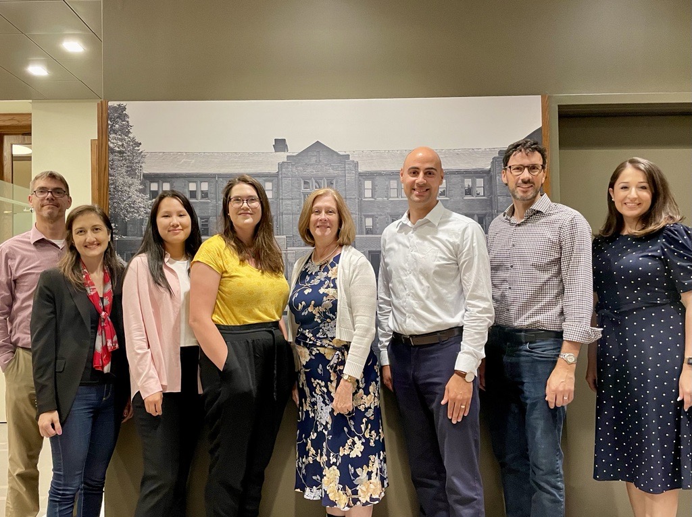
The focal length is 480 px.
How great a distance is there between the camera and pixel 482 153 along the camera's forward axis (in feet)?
8.55

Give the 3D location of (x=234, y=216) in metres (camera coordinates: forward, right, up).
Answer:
(2.20, -0.52, 0.20)

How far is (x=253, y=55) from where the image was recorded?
8.75ft

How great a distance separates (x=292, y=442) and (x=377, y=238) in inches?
47.4

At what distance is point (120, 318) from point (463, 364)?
5.22 ft

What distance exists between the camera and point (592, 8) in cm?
270

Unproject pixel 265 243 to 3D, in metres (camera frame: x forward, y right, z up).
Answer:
(2.25, -0.38, 0.07)

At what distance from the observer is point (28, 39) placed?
3.76 metres

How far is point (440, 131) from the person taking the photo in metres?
2.61

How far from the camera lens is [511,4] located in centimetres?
269

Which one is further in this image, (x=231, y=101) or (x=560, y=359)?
(x=231, y=101)

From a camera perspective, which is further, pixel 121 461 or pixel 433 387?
pixel 121 461

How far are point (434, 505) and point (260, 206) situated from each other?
5.31 feet

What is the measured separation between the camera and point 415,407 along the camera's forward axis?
2209 millimetres

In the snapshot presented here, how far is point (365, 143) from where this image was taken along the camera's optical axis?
8.55ft

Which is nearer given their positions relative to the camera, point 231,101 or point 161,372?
point 161,372

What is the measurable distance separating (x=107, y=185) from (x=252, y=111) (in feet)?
2.89

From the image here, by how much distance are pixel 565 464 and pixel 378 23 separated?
2.67 metres

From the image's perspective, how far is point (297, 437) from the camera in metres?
2.40

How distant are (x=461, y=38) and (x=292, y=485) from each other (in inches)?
104

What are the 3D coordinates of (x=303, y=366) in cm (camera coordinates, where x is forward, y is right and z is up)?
(222, -20, -50)
